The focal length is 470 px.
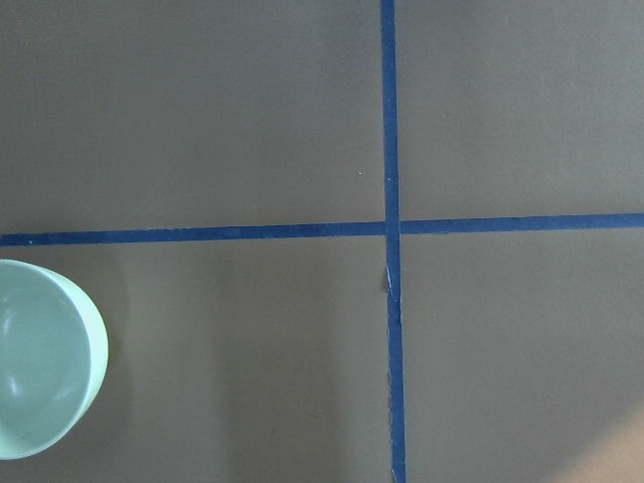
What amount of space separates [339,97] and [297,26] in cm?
6.3

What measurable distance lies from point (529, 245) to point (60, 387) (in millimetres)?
369

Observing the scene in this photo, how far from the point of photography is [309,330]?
0.35 m

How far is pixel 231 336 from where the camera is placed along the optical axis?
0.36 m

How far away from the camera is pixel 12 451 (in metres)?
0.32

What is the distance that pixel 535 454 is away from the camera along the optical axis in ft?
1.09

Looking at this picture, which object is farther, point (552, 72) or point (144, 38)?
point (144, 38)

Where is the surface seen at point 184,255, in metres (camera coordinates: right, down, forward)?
(-0.107, 0.012, 0.361)

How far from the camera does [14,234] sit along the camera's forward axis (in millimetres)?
377

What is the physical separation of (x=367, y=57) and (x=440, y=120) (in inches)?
2.81

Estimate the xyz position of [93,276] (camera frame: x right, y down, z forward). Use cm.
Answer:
(-18.3, 2.9, 37.0)

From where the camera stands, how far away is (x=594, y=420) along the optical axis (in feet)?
1.08

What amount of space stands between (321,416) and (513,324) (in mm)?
156

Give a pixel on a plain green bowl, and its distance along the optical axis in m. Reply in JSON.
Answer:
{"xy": [40, 357], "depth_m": 0.363}

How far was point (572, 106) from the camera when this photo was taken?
1.089 feet

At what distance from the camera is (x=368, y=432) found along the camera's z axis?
1.133ft

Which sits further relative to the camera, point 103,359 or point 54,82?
point 54,82
